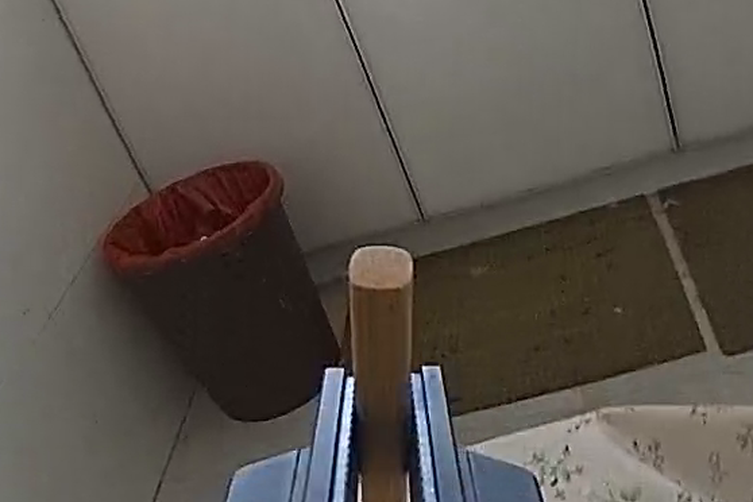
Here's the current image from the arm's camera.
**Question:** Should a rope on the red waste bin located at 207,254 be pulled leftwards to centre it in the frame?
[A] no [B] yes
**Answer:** [A]

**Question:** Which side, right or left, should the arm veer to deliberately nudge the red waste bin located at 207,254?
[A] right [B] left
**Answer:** [B]

